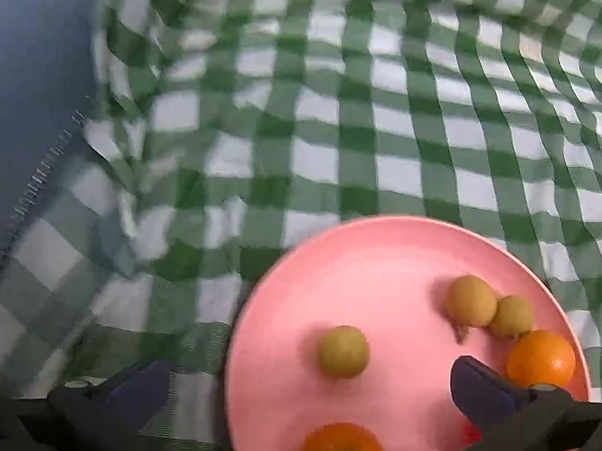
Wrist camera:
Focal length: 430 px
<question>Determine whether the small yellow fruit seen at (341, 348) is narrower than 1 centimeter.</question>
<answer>No.</answer>
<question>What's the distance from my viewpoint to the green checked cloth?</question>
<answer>About 42.4 centimeters.</answer>
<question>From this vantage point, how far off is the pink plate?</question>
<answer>About 24.5 centimeters.</answer>
